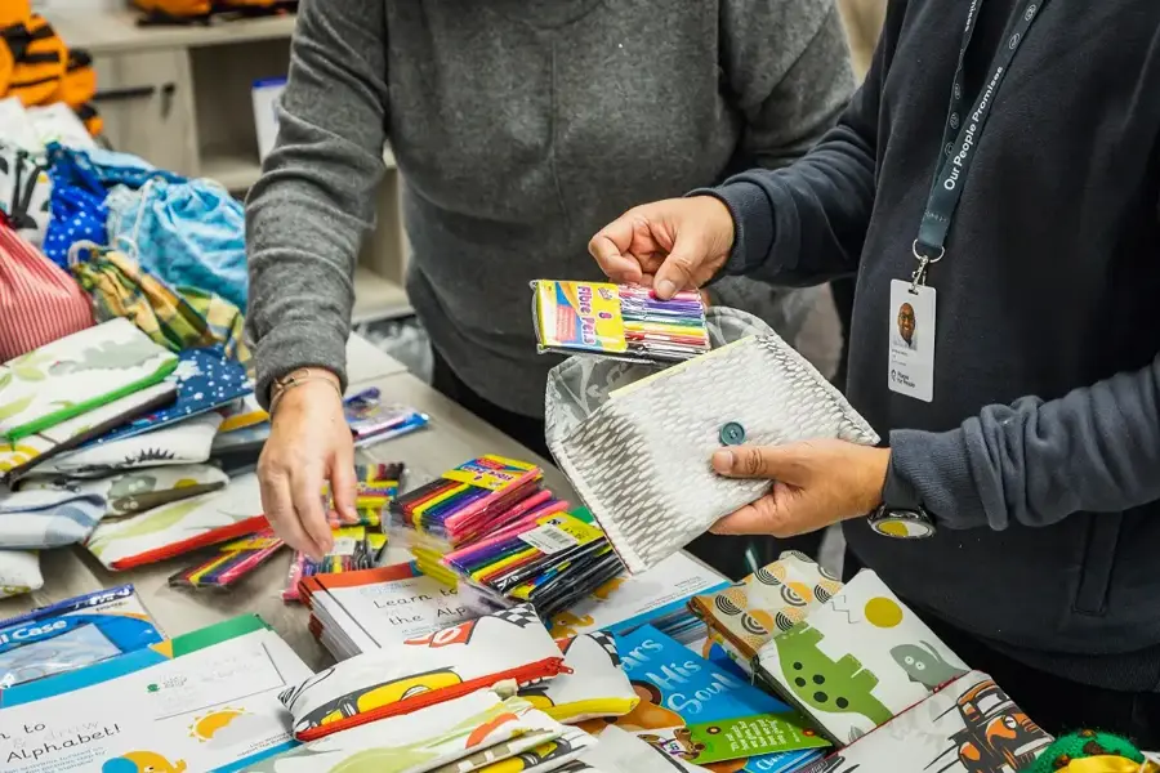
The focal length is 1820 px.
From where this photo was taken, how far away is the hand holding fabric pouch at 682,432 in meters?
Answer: 1.43 meters
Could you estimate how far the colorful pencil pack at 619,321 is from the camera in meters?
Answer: 1.52 meters
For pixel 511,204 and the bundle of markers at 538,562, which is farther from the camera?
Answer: pixel 511,204
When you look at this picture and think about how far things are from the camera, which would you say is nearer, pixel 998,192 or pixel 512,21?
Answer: pixel 998,192
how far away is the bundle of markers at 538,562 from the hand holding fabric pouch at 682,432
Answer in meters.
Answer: 0.27 meters
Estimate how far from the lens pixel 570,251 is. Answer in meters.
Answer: 1.97 meters
